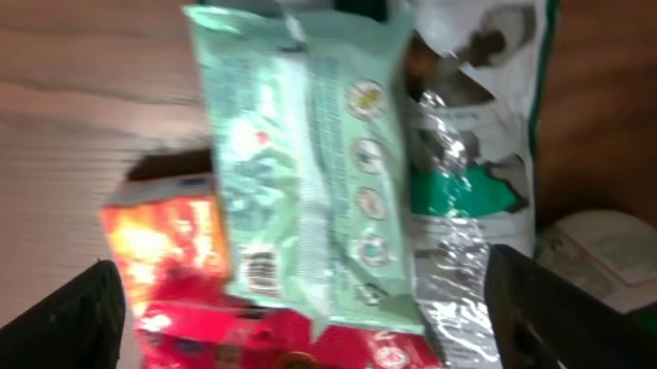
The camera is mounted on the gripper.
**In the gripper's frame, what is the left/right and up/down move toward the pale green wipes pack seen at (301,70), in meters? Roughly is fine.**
0.00 right, then 0.02 up

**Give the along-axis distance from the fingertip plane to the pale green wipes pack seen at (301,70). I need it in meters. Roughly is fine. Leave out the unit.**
0.08

